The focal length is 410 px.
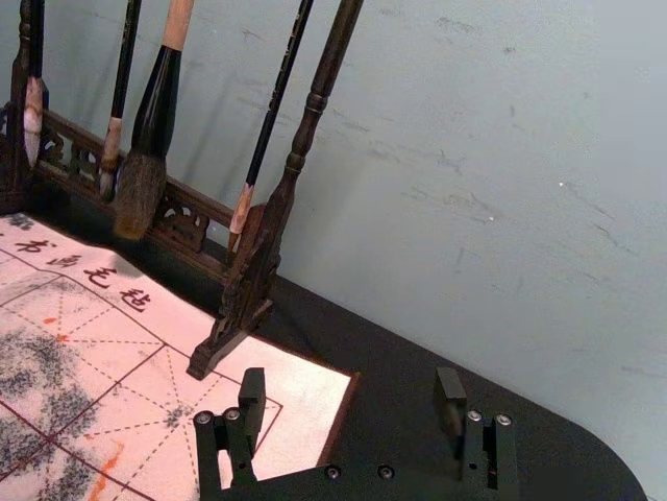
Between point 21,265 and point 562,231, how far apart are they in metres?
0.46

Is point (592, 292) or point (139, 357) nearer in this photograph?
point (139, 357)

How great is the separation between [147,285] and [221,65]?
224 millimetres

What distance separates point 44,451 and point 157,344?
9.8 centimetres

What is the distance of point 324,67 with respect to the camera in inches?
9.48

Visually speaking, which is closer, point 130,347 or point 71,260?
point 130,347

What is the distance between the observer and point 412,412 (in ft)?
1.11

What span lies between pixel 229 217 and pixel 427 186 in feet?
0.61

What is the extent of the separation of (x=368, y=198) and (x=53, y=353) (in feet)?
0.92

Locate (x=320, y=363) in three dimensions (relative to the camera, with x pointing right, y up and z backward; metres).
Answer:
(-0.009, -0.094, -0.342)

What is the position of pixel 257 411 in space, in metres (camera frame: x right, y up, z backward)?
(-0.026, -0.058, -0.146)

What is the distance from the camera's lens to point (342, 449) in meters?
0.28

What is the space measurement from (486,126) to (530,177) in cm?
5.9

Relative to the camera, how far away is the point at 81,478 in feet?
0.70

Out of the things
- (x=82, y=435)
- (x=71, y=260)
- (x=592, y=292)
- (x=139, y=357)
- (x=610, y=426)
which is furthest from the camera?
(x=610, y=426)

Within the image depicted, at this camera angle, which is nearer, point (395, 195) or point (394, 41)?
point (394, 41)

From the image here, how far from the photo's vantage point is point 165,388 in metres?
0.28

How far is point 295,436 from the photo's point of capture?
27.8cm

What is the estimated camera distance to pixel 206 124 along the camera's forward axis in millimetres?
425

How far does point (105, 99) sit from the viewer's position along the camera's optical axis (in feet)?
1.49

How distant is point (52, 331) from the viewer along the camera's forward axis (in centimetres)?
27.6

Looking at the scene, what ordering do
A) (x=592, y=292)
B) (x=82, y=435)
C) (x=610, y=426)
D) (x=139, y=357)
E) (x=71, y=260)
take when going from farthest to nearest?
(x=610, y=426) > (x=592, y=292) > (x=71, y=260) > (x=139, y=357) > (x=82, y=435)

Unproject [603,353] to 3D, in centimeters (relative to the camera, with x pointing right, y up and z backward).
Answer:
(25.8, -9.7, -38.5)
